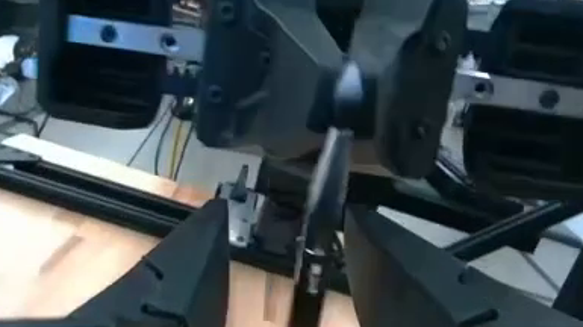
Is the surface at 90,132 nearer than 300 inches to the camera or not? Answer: yes
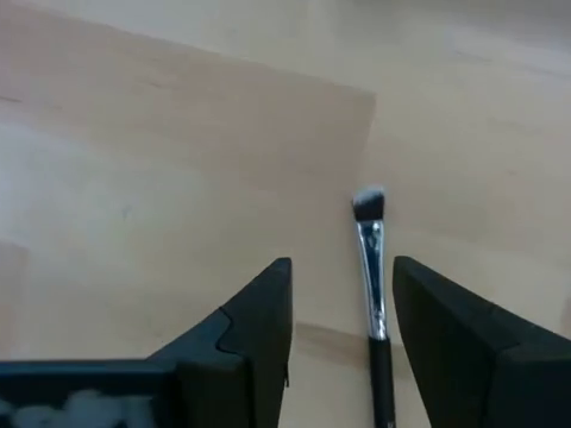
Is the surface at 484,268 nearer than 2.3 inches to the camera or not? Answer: no
